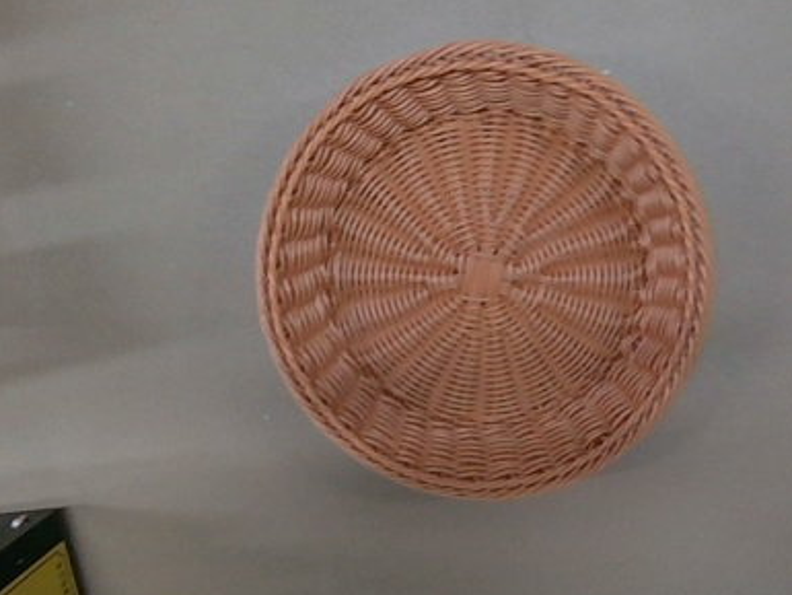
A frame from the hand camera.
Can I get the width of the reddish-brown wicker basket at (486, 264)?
I'd estimate 29.1 cm.

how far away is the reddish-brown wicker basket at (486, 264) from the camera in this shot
Roughly 55.3 cm.

